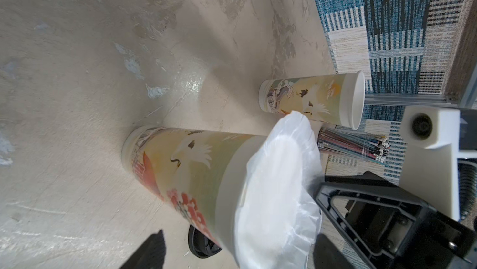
What distance is the tall printed milk tea cup at column 195, row 167 from the robot's fingertips?
(A) 0.059 metres
(B) 0.025 metres
(C) 0.038 metres
(A)
